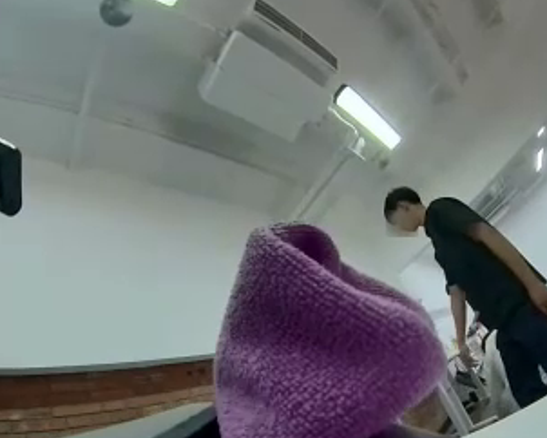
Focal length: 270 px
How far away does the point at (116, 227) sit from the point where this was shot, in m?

1.71 meters

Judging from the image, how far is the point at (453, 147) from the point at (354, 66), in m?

1.82 meters

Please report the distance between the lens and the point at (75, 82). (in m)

1.67 meters

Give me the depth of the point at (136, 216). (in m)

1.91 meters

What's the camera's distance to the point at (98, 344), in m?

1.08 meters

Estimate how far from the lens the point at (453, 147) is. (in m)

3.42 meters

